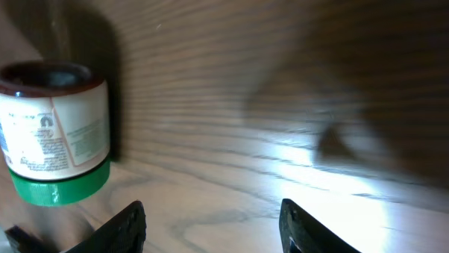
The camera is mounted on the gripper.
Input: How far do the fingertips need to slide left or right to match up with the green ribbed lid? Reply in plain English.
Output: To be in line with the green ribbed lid, the fingertips should slide 9.8 cm left.
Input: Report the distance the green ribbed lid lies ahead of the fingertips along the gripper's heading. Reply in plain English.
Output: In the gripper's forward direction, the gap from the tips to the green ribbed lid measures 5.5 cm.
